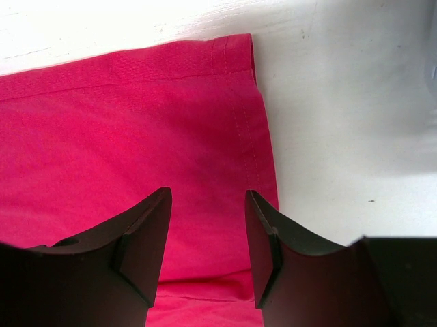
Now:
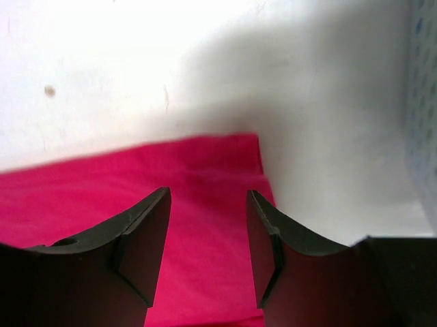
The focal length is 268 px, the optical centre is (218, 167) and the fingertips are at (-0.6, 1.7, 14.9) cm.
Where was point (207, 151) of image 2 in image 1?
[190, 57]
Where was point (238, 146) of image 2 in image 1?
[227, 50]
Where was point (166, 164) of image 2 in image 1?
[142, 77]
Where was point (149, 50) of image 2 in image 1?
out of view
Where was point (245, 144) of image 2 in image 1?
[236, 47]
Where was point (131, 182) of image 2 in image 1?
[100, 101]
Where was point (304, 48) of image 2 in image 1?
out of view
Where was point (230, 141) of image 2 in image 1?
[218, 43]
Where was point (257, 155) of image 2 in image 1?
[250, 61]
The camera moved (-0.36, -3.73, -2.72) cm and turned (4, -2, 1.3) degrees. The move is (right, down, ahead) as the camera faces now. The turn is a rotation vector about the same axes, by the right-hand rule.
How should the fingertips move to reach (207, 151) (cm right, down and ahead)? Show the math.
In image 1: (190, 57)
Lens distortion: small
With the camera's turn undone = (190, 57) rotated by (-4, 2, -1.3) degrees = (198, 79)
Disparity in y = 79 − 151 = -72 px
Pixels from centre = 79 − 167 = -88 px
Depth = (focal length × move down − pixels from centre × move ahead) / disparity = (268 × (-3.73) − (-88) × (-2.72)) / (-72) = (-999.64 − 239.36) / (-72) = -1239 / (-72) = 17.2 cm
Right of the camera = (x − centre x) × depth / focal length = (207 − 218) × 17.2 / 268 = -0.7 cm
Down from the camera = (y − centre y) × depth / focal length = (151 − 167) × 17.2 / 268 = -1.0 cm
Offset = (right, down, depth) − fingertips = (-0.7, -1.0, 17.2) − (-0.6, 1.7, 14.9) = (-0.1, -2.7, 2.3) cm
Would closing now pinch that exact spot? no
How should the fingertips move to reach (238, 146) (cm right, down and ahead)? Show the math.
In image 1: (227, 50)
Lens distortion: small
With the camera's turn undone = (227, 50) rotated by (-4, 2, -1.3) degrees = (234, 71)
Disparity in y = 71 − 146 = -75 px
Pixels from centre = 71 − 167 = -96 px
Depth = (focal length × move down − pixels from centre × move ahead) / disparity = (268 × (-3.73) − (-96) × (-2.72)) / (-75) = (-999.64 − 261.12) / (-75) = -1260.76 / (-75) = 16.8 cm
Right of the camera = (x − centre x) × depth / focal length = (238 − 218) × 16.8 / 268 = 1.3 cm
Down from the camera = (y − centre y) × depth / focal length = (146 − 167) × 16.8 / 268 = -1.3 cm
Offset = (right, down, depth) − fingertips = (1.3, -1.3, 16.8) − (-0.6, 1.7, 14.9) = (1.9, -3.0, 1.9) cm
Would closing now pinch that exact spot? no
